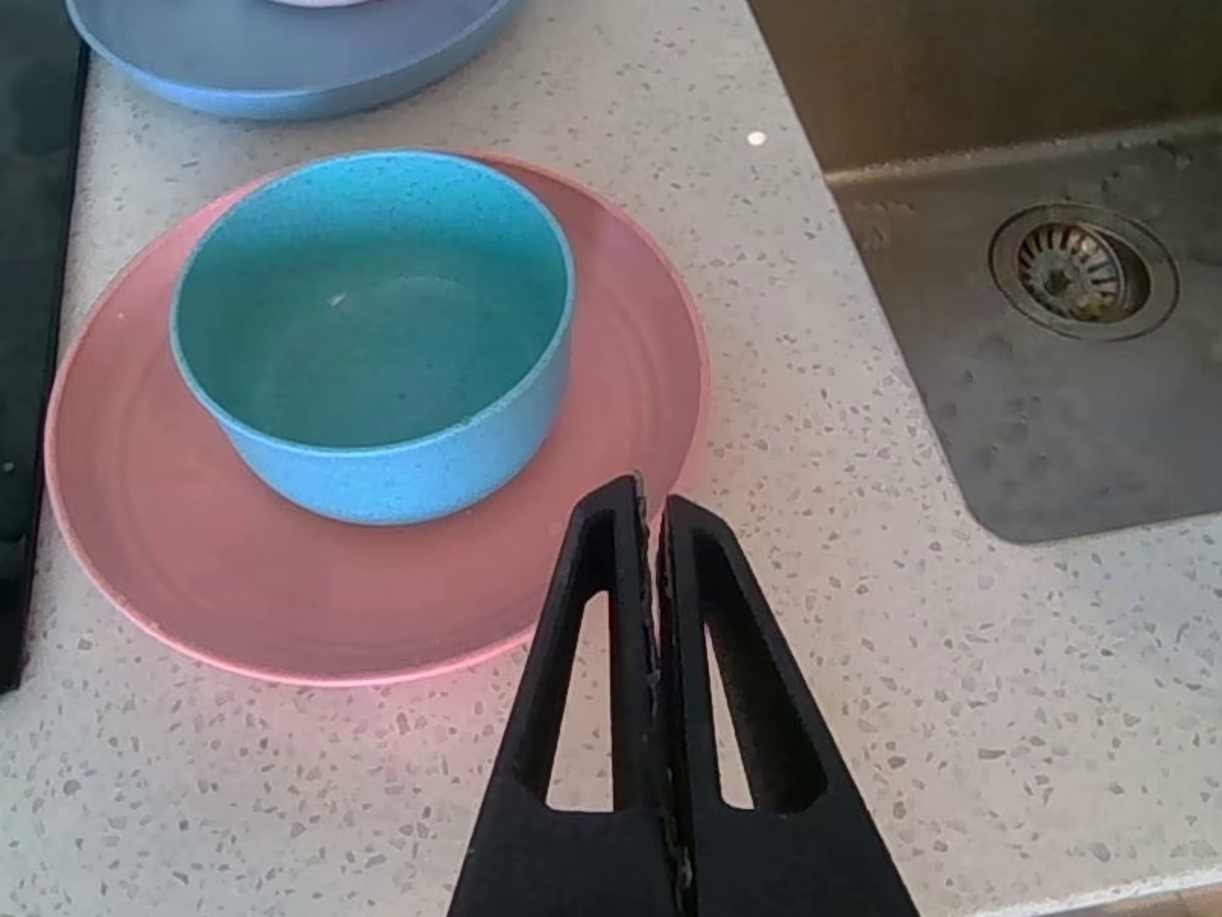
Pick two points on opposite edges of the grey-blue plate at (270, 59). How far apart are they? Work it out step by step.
Actual span ≈ 14.9 cm
Edges: (107, 59), (469, 59)
Span in the image = 469 - 107 = 362 px
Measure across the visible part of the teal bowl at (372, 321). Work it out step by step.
Actual span ≈ 12.2 cm
Edges: (372, 152), (372, 523)
Span in the image = 523 - 152 = 371 px
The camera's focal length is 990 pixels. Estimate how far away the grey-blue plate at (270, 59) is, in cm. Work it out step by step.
Distance from the camera = focal length × actual span / span in the image = 990 × 14.9 / 362 = 40.7 cm
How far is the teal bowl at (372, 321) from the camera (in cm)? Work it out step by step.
Distance from the camera = focal length × actual span / span in the image = 990 × 12.2 / 371 = 32.6 cm
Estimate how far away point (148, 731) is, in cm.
30.0
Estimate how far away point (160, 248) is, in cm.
34.8
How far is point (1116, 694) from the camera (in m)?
0.28
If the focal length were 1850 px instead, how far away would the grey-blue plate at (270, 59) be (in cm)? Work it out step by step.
Distance from the camera = focal length × actual span / span in the image = 1850 × 14.9 / 362 = 76.1 cm
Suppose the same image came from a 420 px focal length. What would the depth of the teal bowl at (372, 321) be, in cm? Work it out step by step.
Distance from the camera = focal length × actual span / span in the image = 420 × 12.2 / 371 = 13.8 cm
